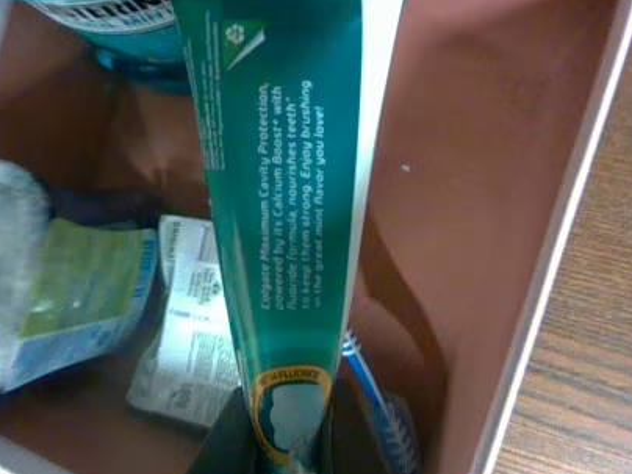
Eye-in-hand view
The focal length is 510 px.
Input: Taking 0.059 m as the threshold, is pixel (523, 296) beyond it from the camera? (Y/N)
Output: Y.
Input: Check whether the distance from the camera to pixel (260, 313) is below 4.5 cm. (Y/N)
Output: N.
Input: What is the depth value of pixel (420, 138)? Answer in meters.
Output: 0.224 m.
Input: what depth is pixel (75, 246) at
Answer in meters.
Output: 0.164 m.
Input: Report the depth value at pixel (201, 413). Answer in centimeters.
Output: 20.8 cm.
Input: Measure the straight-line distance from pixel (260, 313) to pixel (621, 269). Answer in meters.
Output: 0.194 m.
